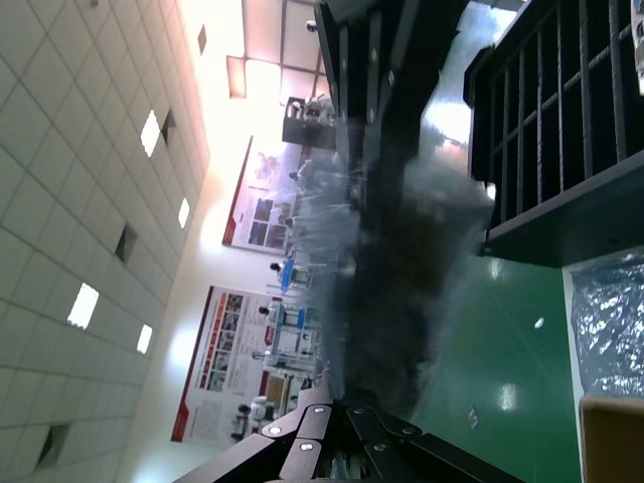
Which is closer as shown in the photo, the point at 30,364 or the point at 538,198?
the point at 538,198

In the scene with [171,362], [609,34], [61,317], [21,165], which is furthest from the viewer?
[171,362]

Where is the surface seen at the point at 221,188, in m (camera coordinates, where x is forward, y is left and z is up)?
(8.927, 2.204, 1.158)

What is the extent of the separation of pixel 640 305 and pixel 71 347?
19.649 ft

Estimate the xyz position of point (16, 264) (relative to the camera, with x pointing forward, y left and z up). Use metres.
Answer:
(3.901, 3.027, -0.242)

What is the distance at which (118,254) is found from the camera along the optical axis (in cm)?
590.7

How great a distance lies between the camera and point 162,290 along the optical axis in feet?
25.616

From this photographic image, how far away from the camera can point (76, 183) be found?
183.78 inches

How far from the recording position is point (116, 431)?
6.711 m

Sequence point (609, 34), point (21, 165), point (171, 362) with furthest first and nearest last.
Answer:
point (171, 362) > point (21, 165) > point (609, 34)

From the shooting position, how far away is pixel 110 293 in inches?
230.34

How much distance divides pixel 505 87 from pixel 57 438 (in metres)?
6.442

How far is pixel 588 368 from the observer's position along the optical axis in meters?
0.500

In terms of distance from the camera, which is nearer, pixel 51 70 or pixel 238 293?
pixel 51 70

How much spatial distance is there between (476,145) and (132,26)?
6041 millimetres

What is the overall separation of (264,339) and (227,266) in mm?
1733

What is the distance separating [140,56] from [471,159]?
6221mm

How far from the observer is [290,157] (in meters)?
9.107

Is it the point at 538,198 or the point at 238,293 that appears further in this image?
the point at 238,293

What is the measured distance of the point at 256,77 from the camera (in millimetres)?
8866

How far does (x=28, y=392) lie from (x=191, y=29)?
20.500 ft

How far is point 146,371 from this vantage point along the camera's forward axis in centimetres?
762.7

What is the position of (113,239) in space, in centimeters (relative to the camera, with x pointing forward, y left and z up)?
(568.5, 298.7, -0.1)
